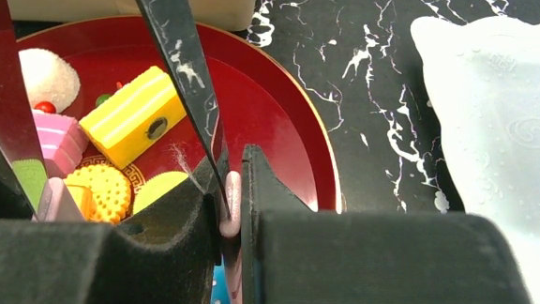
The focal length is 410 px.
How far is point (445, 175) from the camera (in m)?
0.26
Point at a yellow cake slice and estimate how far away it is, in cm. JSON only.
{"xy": [130, 120], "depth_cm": 25.6}
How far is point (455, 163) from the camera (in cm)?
24.2
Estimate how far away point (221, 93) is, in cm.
30.3
